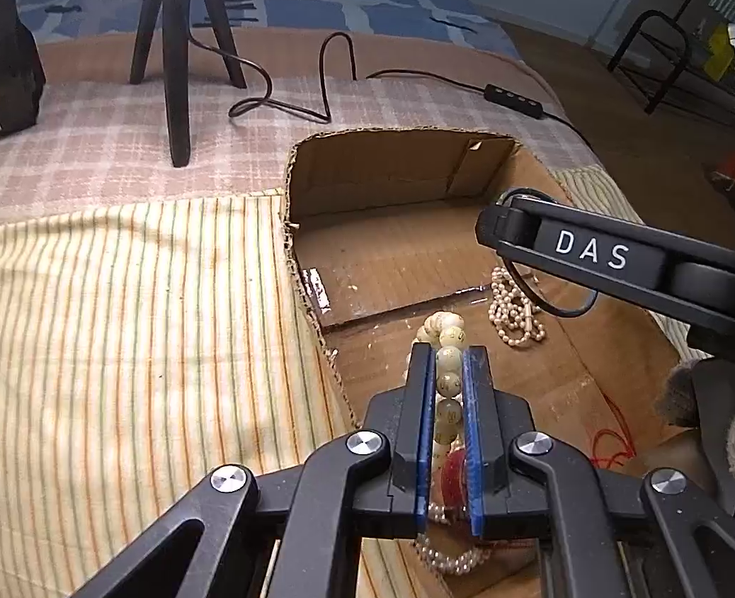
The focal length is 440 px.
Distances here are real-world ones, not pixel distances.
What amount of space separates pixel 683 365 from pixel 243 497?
13.2 centimetres

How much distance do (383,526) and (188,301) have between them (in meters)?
0.196

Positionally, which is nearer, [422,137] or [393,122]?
[422,137]

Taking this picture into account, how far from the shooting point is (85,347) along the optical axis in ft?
0.669

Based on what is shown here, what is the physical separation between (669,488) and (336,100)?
38.0 centimetres

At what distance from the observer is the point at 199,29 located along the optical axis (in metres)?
0.385

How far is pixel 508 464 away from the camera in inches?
3.08

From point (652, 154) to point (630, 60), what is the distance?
928 mm

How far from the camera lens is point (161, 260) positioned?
241 mm

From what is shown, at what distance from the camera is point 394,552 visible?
187 millimetres

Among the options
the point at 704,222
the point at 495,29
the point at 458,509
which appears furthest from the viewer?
the point at 704,222

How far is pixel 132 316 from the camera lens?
0.725ft

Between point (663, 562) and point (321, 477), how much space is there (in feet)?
0.196

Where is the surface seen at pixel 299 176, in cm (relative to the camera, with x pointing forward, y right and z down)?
(24.7, -4.1, -7.0)

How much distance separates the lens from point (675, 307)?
0.079 metres

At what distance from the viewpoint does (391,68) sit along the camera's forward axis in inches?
16.31

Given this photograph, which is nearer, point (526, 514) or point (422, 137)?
point (526, 514)

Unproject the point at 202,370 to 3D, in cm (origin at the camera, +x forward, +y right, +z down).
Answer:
(21.8, -8.8, 3.9)

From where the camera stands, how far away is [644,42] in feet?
5.199

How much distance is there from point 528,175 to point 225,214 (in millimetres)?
206

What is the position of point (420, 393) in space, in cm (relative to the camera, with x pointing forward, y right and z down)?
(9.9, 1.2, 2.2)

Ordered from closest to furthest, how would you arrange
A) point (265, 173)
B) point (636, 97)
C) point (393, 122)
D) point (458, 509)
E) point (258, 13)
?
point (458, 509) < point (265, 173) < point (393, 122) < point (258, 13) < point (636, 97)
